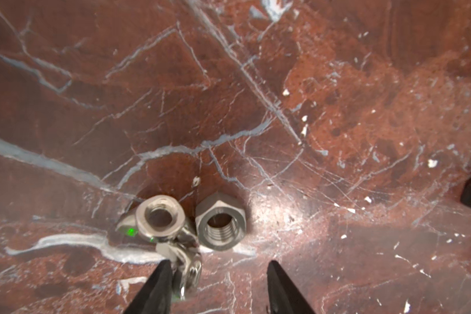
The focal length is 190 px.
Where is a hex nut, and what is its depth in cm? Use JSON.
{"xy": [220, 239], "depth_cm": 9.8}
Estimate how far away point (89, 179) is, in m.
0.09
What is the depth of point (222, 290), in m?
0.12
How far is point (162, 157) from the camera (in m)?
0.09
